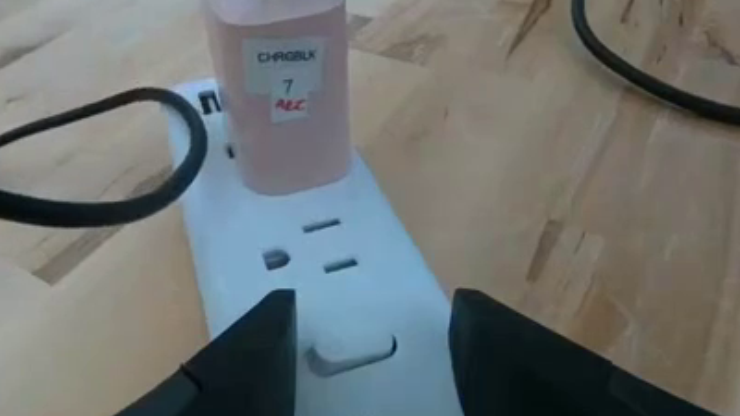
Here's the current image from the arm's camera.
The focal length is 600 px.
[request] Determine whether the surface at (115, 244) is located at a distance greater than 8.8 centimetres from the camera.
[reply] Yes
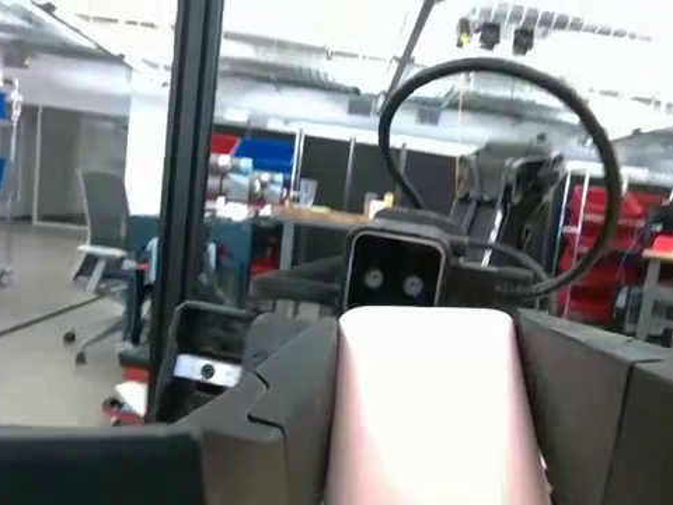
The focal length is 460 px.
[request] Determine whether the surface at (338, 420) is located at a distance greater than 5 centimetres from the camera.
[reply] Yes
